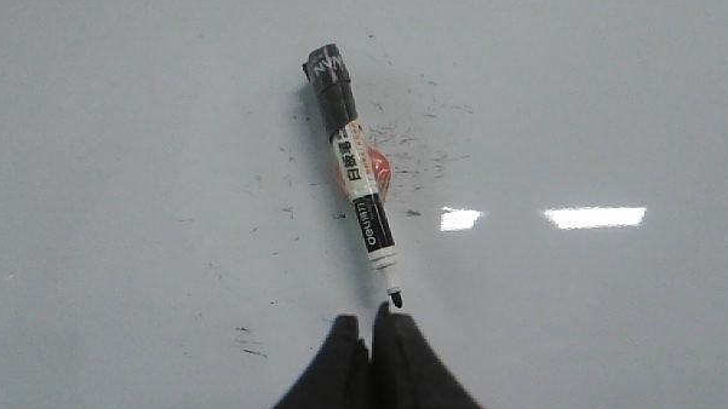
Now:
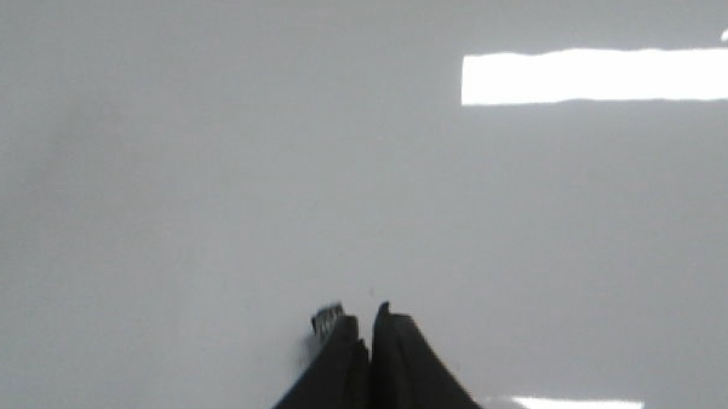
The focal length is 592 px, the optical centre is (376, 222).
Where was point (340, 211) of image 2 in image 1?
out of view
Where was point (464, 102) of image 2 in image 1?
out of view
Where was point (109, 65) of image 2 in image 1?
out of view
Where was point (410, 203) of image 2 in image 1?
out of view
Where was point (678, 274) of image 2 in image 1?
out of view
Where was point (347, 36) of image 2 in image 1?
out of view
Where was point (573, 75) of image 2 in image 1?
out of view
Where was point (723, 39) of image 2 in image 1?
out of view
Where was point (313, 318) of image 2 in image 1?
[304, 64]
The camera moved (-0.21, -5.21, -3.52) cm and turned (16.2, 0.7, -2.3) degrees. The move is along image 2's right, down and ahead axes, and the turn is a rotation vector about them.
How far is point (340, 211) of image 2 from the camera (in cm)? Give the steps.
Match in image 1: out of view, so can't triangulate
Estimated depth ~ 40.1 cm
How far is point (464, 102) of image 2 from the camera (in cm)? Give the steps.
Match in image 1: out of view, so can't triangulate
Estimated depth ~ 42.3 cm
